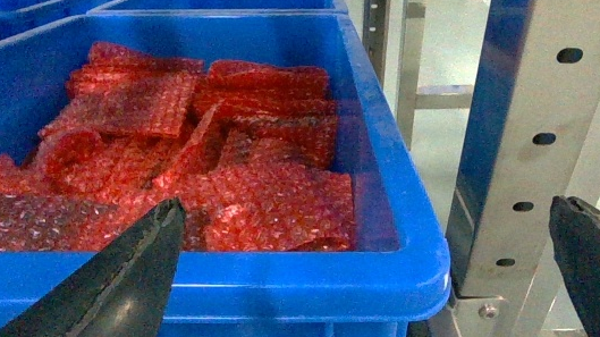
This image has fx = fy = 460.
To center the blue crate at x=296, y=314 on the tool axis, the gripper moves 18 mm left and 57 mm down.
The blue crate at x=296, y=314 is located 62 mm from the end effector's fingertips.
